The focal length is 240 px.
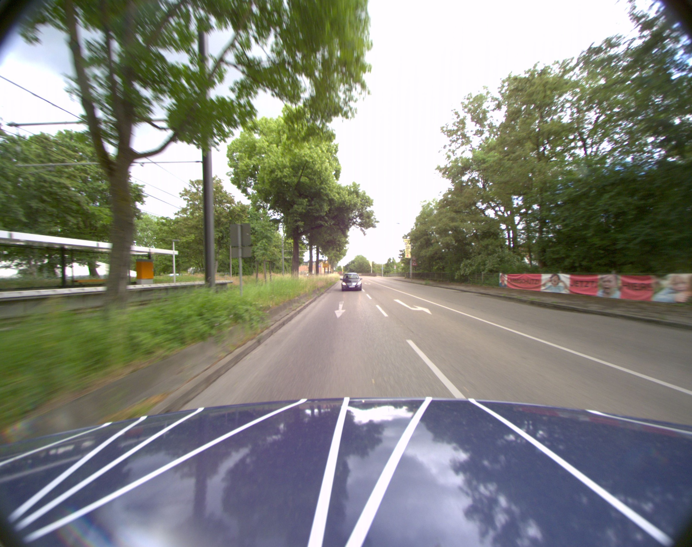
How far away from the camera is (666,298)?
846 cm

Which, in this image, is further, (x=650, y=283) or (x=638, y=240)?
(x=638, y=240)

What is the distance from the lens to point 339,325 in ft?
25.2

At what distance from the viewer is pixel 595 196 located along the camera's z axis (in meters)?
10.9

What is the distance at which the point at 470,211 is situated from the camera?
2468cm

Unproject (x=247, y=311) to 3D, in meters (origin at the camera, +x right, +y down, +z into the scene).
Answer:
(-2.78, 0.99, 6.80)

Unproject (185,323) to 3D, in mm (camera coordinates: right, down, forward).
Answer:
(-2948, 853, 4425)

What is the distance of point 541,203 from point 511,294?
5.63 metres

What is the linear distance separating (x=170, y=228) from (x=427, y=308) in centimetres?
3117

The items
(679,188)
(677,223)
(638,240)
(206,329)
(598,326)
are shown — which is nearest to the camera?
(206,329)

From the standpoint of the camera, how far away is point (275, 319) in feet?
26.8

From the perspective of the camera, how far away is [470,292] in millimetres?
17138

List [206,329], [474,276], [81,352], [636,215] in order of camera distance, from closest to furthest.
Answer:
[81,352], [206,329], [636,215], [474,276]

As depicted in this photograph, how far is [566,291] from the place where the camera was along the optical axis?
12393 millimetres

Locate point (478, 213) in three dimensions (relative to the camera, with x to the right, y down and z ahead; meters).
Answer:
(12.66, -6.07, 23.43)

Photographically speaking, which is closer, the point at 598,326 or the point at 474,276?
the point at 598,326

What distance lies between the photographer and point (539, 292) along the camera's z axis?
13962mm

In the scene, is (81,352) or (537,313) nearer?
(81,352)

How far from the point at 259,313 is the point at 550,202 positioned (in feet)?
48.8

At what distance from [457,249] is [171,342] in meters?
27.5

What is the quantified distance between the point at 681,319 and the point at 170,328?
1296cm

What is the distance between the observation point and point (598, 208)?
10.8m

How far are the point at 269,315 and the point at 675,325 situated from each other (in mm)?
11274
